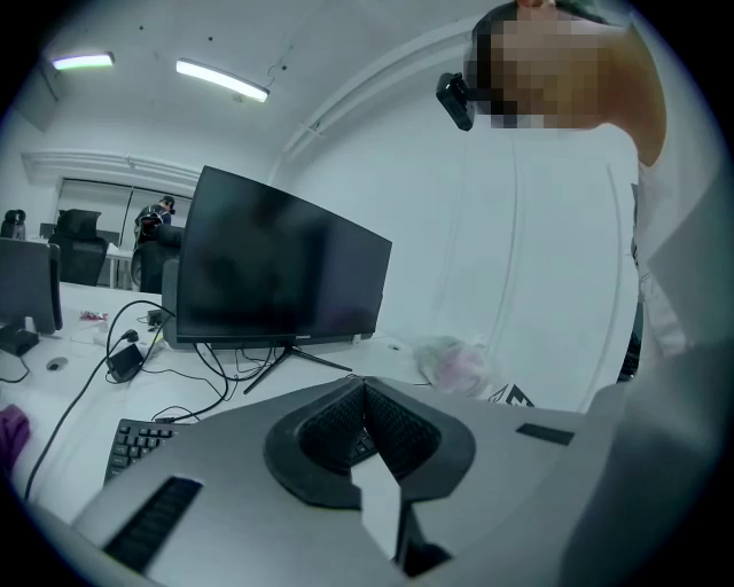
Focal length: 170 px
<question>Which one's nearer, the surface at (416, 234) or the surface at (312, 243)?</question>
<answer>surface at (312, 243)</answer>
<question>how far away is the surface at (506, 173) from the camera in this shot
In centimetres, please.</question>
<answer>63.6</answer>
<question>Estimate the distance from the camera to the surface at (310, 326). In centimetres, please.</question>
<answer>47.9</answer>
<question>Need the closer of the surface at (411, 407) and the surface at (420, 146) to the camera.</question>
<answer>surface at (411, 407)</answer>
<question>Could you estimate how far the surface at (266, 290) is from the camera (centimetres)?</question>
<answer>37.4</answer>
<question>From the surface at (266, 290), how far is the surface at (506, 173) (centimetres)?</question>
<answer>117.9</answer>
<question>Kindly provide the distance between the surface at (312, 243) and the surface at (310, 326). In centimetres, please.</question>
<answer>23.0</answer>
